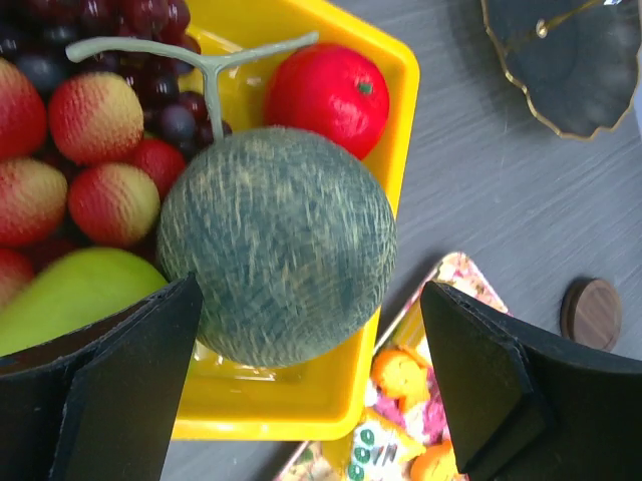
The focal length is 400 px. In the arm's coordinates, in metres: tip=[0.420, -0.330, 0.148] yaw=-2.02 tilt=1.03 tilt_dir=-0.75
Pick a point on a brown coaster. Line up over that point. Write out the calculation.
Brown coaster: pixel (592, 306)
Going straight down, the gripper lands at: (299, 289)
Offset right in the image ≈ 0.381 m
Offset up in the image ≈ -0.030 m
Image right, in the arm's axes = (cos(yaw), sin(yaw)) = (cos(-2.02), sin(-2.02)) = (-0.434, -0.901)
Image up, in the arm's axes = (-sin(yaw), cos(yaw)) = (0.901, -0.434)
Move = offset right · image right + offset up · image up = 0.381 · (-0.434, -0.901) + (-0.030) · (0.901, -0.434) = (-0.192, -0.330) m
New position = tip + move = (0.420, -0.330) + (-0.192, -0.330) = (0.228, -0.660) m
Distance to move = √((-0.192)² + (-0.330)²) = 0.382 m
Lined up already (within 0.02 m)? 0.382 ≥ 0.02, so no
